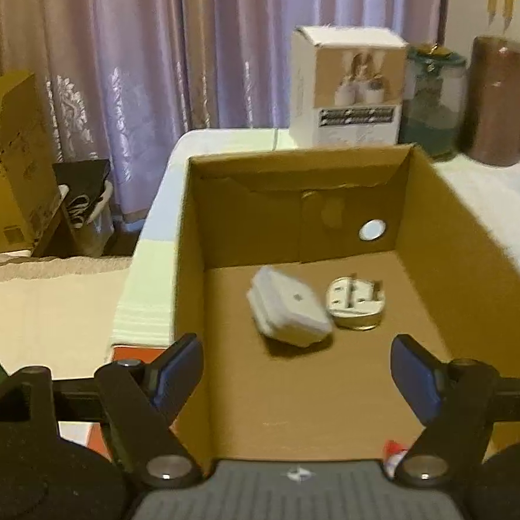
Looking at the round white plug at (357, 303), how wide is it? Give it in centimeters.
5.2 centimeters.
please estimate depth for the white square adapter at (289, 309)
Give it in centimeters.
33.7 centimeters.
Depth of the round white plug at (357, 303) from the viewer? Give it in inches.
14.9 inches.
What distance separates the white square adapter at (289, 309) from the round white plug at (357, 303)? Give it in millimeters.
73 millimeters.
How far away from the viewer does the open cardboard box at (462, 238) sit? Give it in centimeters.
32.5 centimeters.
